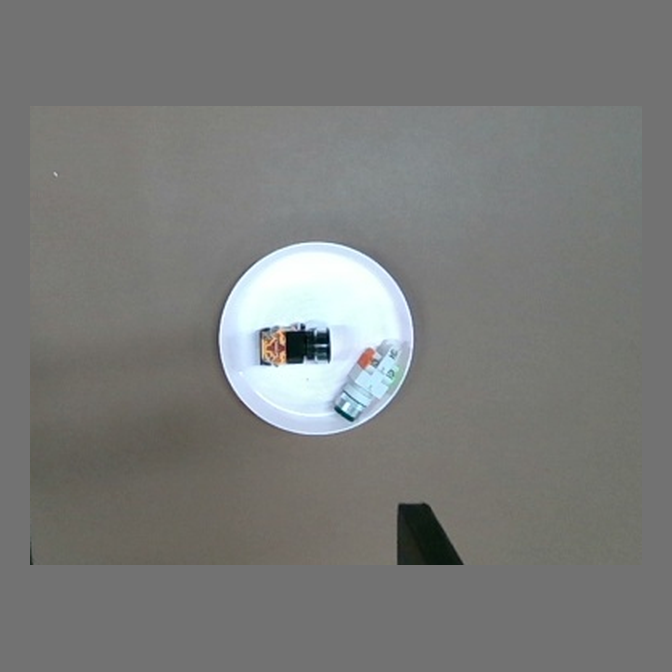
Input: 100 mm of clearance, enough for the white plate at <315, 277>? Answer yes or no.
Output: no
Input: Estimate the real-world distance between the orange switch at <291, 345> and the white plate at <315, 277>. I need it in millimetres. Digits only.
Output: 72
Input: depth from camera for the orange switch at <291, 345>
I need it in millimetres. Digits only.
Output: 582
